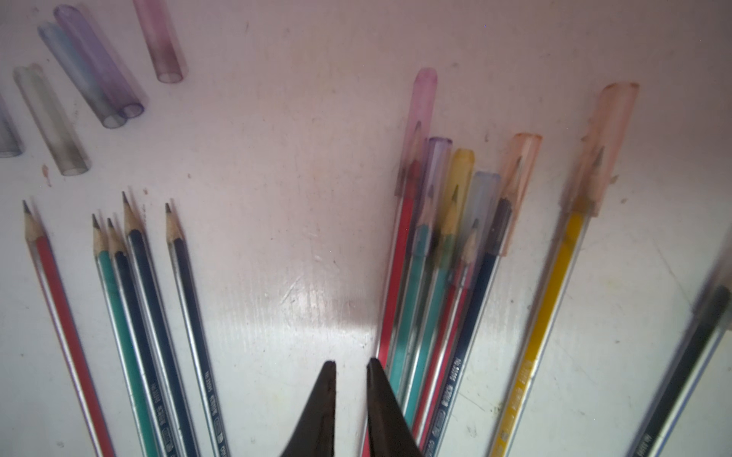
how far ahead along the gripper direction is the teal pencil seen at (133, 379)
0.031 m
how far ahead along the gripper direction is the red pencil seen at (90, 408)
0.031 m
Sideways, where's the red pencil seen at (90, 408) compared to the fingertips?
0.164 m left
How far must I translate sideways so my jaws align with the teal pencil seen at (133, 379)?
0.127 m left
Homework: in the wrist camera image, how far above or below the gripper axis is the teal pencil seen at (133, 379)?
0.050 m down
